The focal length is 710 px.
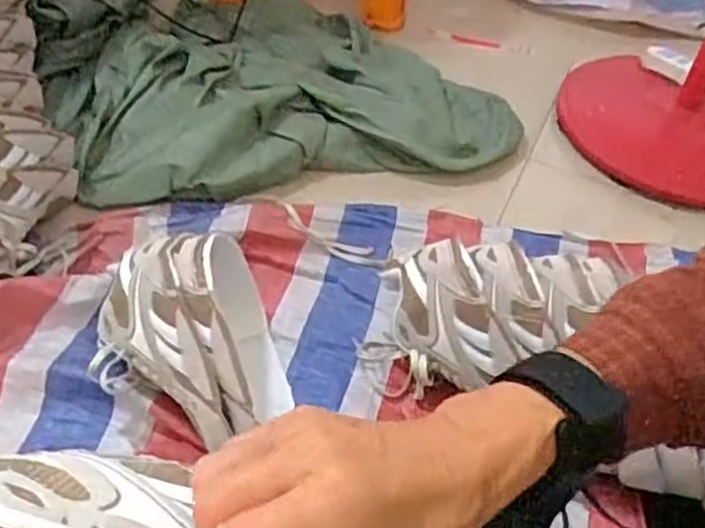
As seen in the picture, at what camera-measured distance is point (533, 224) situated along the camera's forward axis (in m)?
1.032

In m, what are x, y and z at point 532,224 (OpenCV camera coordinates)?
(0.261, -0.058, 1.032)

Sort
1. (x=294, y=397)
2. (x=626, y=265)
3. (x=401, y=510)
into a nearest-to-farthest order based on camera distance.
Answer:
(x=401, y=510) < (x=294, y=397) < (x=626, y=265)

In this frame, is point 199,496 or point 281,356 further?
point 281,356

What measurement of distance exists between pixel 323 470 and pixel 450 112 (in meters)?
0.901

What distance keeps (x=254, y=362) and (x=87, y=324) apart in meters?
0.190

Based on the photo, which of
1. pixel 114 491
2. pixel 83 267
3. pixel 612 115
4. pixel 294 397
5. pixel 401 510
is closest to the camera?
pixel 401 510

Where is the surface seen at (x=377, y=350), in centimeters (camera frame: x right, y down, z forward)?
(2.9, 9.8, 80.8)

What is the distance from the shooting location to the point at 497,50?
50.83 inches

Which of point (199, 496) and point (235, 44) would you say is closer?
point (199, 496)

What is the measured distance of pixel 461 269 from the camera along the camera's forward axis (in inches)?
28.49

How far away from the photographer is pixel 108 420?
74.4 centimetres

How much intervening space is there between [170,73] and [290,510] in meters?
0.869

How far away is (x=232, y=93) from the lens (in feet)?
3.375

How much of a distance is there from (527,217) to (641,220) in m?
0.167

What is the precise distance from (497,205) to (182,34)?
566 millimetres

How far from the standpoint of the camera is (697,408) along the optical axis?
31.4 centimetres

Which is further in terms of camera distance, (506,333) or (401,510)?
(506,333)

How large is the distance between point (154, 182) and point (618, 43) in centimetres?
87.8

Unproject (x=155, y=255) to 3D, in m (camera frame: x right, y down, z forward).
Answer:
(-0.194, -0.009, 0.700)

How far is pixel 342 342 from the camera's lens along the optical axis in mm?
838

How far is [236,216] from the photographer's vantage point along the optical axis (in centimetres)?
90.7

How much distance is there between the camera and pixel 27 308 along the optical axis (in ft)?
2.522
